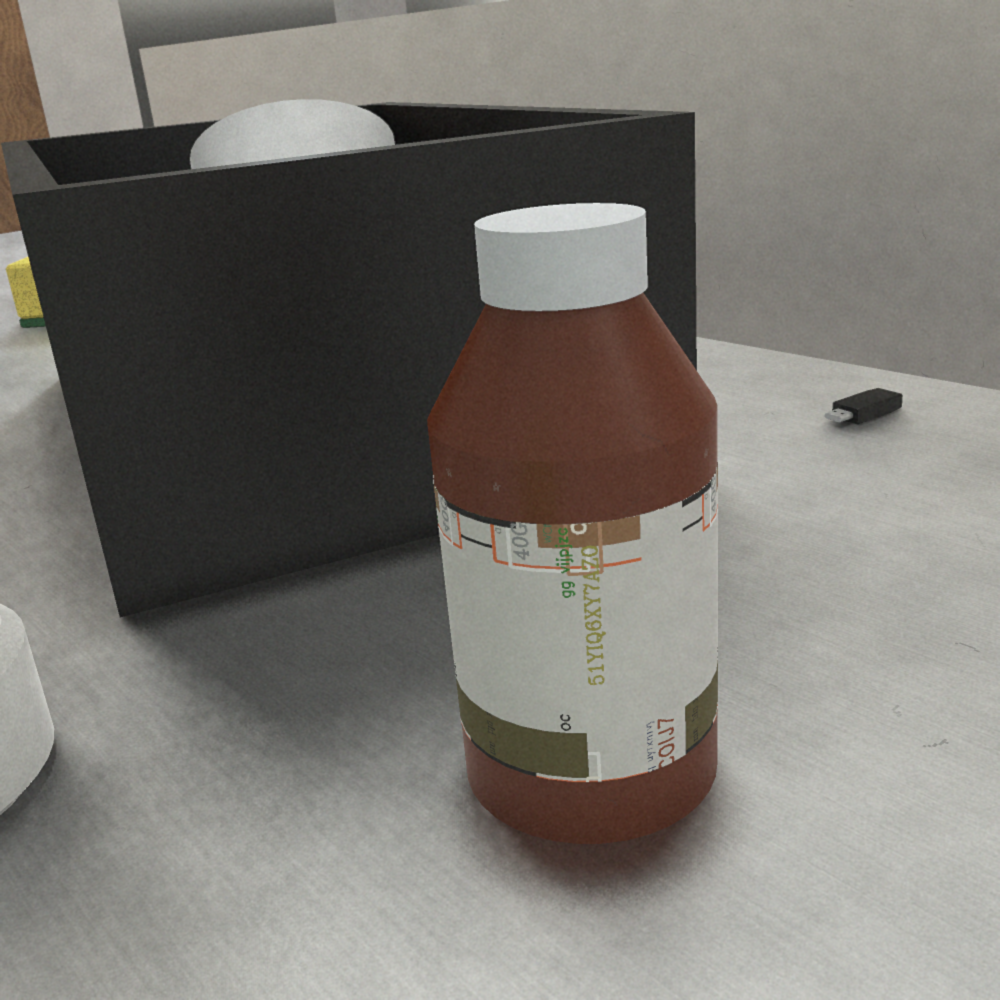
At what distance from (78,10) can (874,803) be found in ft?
18.022

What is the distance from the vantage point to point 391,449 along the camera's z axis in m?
0.328

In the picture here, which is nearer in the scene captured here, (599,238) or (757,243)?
(599,238)

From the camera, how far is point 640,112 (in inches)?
13.78

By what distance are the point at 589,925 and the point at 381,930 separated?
0.037 m

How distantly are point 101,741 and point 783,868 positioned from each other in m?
0.158

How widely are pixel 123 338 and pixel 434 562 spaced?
0.110 metres

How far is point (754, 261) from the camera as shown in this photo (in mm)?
668

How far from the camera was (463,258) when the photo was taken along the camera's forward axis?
1.040ft

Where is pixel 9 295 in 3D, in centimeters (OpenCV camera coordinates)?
(-37.1, -15.5, 80.4)

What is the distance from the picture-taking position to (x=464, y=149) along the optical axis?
1.004 feet

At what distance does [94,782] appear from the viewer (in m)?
0.238

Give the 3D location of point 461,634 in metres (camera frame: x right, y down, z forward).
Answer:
(-0.007, 0.026, 0.205)

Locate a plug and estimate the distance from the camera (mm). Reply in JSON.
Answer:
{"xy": [865, 406], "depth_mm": 405}

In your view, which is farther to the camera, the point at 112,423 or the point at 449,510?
the point at 112,423

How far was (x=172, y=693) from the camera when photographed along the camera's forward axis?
27.0 cm

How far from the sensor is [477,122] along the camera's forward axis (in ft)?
1.499

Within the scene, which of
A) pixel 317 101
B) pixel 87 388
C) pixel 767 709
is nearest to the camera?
pixel 767 709
